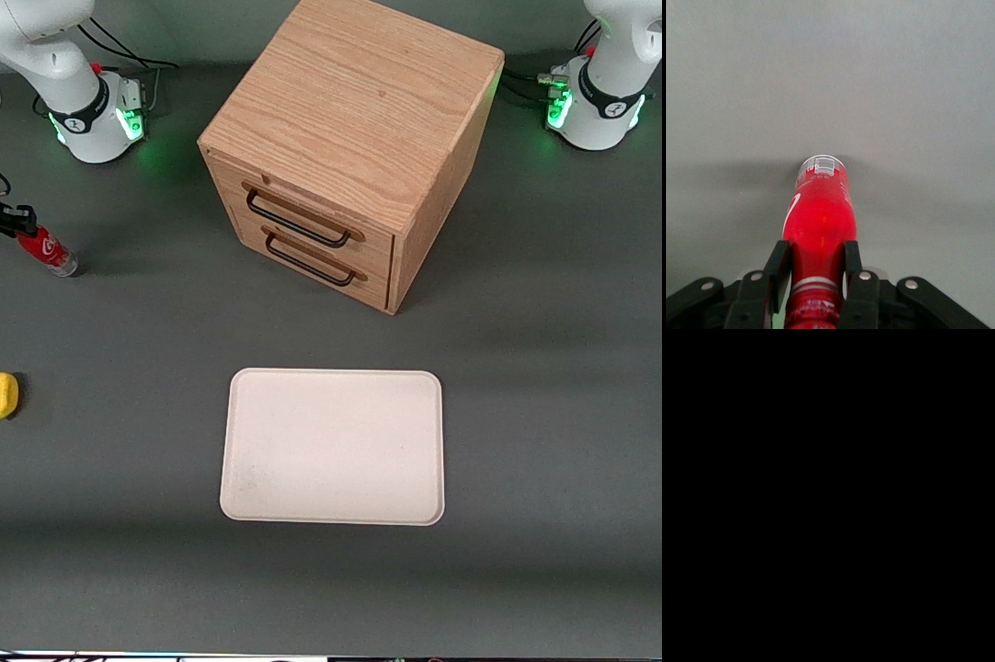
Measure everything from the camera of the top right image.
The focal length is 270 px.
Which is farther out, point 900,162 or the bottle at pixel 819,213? Point 900,162.
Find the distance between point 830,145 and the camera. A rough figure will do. 30 centimeters.
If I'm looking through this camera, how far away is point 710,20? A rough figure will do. 25 centimeters.
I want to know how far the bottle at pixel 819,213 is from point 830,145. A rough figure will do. 15 centimeters.
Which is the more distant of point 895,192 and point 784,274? Point 895,192.
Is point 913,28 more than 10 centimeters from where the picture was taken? Yes.
